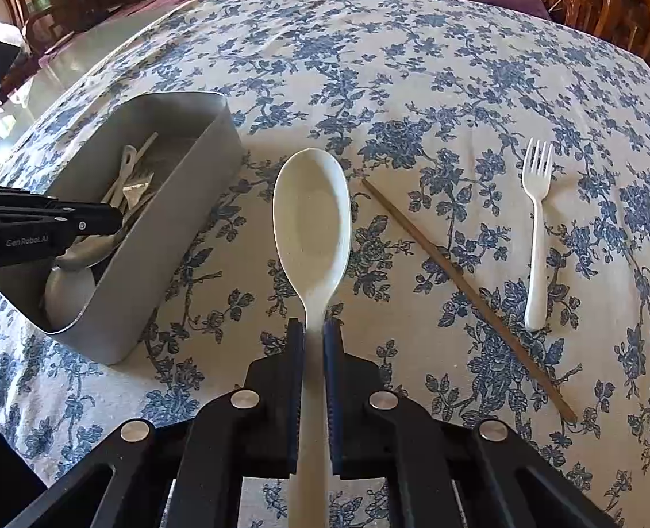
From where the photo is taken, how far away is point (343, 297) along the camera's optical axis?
0.202 metres

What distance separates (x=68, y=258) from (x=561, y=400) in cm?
31.9

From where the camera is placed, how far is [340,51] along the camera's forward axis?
36.0 cm

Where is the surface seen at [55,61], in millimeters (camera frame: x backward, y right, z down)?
(-592, -686, -506)

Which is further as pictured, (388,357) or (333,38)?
(333,38)

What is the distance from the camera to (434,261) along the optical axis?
208 mm

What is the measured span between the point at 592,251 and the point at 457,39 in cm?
32.8

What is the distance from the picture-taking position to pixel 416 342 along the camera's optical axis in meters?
0.183

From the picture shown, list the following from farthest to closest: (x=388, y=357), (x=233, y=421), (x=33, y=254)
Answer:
1. (x=388, y=357)
2. (x=33, y=254)
3. (x=233, y=421)

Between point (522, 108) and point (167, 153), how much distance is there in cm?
33.9

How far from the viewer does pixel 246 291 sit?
20.9 cm

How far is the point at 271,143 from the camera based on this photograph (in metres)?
0.278

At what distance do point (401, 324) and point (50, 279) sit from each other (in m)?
0.241

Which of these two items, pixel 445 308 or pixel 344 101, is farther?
pixel 344 101

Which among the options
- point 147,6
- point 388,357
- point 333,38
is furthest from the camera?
point 147,6

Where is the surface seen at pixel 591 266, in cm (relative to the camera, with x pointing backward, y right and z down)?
(-19.2, 18.2, 0.5)

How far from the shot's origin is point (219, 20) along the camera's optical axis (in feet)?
1.586

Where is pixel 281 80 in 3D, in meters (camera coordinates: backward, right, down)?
(-0.334, -0.044, -0.192)

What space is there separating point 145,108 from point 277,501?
316mm

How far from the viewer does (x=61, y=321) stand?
0.196 meters

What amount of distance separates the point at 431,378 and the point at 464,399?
0.021 m

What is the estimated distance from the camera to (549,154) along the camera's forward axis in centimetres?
24.5

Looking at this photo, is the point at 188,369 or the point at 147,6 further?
the point at 147,6
